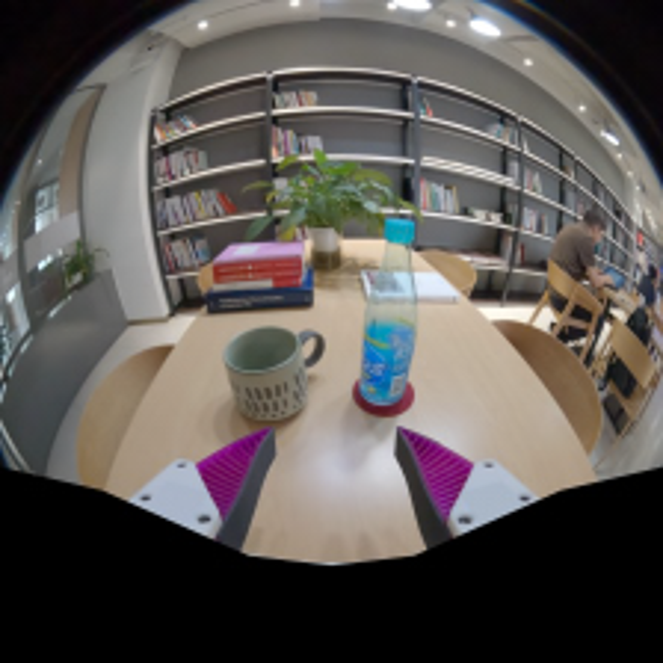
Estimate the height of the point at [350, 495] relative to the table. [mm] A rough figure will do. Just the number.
0
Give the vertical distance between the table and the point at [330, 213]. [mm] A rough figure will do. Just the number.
190
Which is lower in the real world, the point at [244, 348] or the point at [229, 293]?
point at [229, 293]
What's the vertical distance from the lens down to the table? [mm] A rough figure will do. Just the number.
265
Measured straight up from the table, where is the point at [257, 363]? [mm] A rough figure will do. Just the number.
39
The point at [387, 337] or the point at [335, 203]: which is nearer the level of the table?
point at [387, 337]
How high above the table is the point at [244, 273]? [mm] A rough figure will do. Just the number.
87
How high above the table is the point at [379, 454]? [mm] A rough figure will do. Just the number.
0
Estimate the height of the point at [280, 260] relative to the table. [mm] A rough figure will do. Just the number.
109
